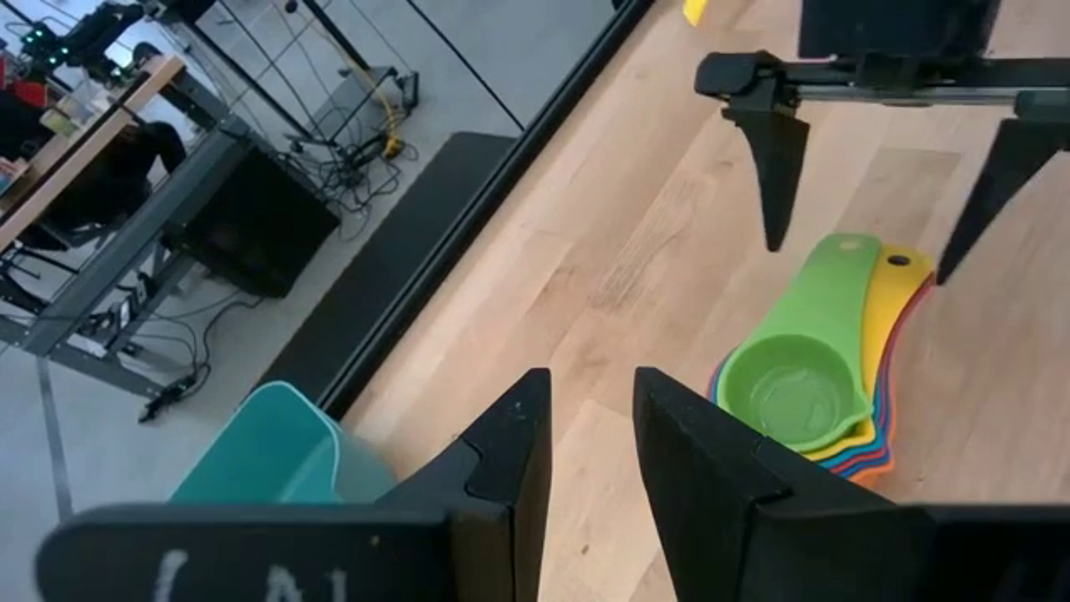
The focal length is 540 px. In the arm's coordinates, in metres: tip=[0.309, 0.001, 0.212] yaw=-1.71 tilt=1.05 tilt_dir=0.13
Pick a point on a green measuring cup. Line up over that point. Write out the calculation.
Green measuring cup: at (789, 390)
Going straight down, the gripper lands at: (748, 586)
Offset right in the image: about 0.044 m
Offset up in the image: about 0.078 m
Image right, in the arm's axes = (cos(yaw), sin(yaw)) = (cos(-1.71), sin(-1.71)) = (-0.139, -0.990)
Image up, in the arm's axes = (-sin(yaw), cos(yaw)) = (0.990, -0.139)
Move = offset right * image right + offset up * image up = 0.044 * (-0.139, -0.990) + 0.078 * (0.990, -0.139) = (0.071, -0.054) m
Goal = tip + move = (0.309, 0.001) + (0.071, -0.054) = (0.380, -0.053) m
Length of the move = sqrt(0.071^2 + (-0.054)^2) = 0.089 m
Lined up before the move (within 0.02 m)? 0.089 >= 0.02, so no
